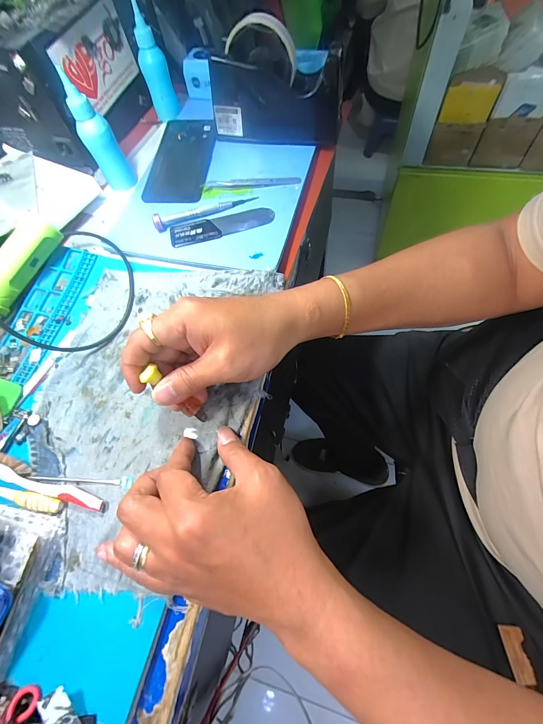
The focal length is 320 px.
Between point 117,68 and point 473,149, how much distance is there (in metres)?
0.85

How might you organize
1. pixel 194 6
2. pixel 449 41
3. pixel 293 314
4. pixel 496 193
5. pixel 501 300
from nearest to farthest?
pixel 293 314, pixel 501 300, pixel 194 6, pixel 449 41, pixel 496 193

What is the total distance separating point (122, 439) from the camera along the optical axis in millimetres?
275

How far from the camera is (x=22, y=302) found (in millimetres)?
344

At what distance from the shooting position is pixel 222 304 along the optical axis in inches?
9.30

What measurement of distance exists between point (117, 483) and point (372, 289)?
0.27 m

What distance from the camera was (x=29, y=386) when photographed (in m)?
0.30

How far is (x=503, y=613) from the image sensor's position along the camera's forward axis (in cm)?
33.8

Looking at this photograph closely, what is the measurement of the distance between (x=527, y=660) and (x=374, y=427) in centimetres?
30.1

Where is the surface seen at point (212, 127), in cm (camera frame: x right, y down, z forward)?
(-7.9, -31.4, 42.9)

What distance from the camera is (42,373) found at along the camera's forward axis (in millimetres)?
308

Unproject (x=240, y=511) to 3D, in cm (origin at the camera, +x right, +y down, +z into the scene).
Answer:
(-1.9, 9.3, 19.9)

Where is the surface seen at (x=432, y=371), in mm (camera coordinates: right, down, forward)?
(225, 13, 446)

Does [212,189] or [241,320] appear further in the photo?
[212,189]

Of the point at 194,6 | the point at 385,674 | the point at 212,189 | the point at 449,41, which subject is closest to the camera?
the point at 385,674

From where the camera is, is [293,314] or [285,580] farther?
[293,314]

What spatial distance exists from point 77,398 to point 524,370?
0.44 m

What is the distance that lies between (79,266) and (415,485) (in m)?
0.49

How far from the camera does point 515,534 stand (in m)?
0.29

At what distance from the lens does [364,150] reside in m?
1.71

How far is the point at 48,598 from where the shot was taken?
8.94 inches

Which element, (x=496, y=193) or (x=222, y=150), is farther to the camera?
(x=496, y=193)

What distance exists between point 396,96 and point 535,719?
1.92 meters
